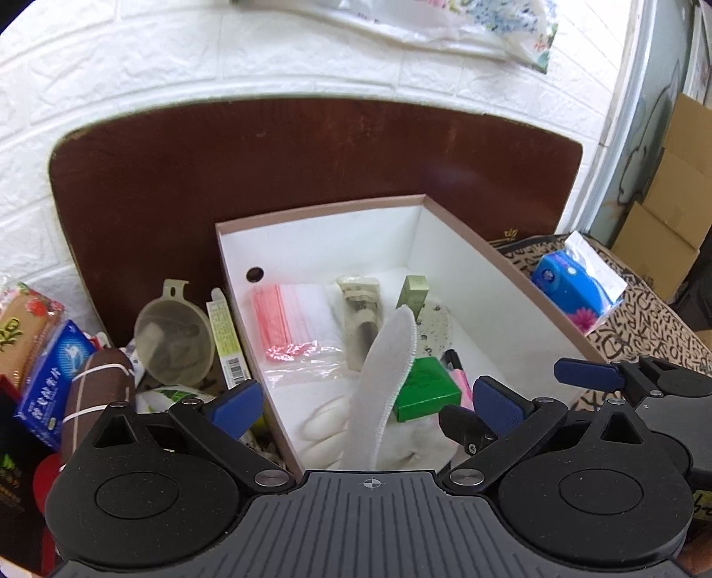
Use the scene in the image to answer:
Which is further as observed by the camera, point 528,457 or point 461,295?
point 461,295

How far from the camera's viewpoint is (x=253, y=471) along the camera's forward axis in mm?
61

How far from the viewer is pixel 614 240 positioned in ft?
3.65

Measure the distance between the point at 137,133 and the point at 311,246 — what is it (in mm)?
226

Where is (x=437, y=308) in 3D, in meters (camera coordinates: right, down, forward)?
(0.088, 0.010, 0.420)

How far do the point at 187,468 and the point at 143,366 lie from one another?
0.929 feet

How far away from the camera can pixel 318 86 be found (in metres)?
0.28

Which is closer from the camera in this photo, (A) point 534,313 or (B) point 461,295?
(A) point 534,313

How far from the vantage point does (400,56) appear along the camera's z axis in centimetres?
29.8

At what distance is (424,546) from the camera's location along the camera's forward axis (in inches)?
1.63

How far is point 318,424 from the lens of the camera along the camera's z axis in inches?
10.71

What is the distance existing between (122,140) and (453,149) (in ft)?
1.24

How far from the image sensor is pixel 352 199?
0.37 m

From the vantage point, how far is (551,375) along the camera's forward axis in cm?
29.3

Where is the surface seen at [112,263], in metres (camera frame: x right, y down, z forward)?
(-0.254, -0.037, 0.257)

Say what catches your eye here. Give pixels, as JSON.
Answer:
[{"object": "white insole", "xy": [383, 383]}, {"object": "clear funnel", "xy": [174, 338]}, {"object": "blue packet", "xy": [49, 383]}]

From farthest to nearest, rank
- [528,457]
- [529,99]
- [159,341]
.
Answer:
[529,99], [159,341], [528,457]

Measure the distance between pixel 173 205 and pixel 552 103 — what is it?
0.63 meters
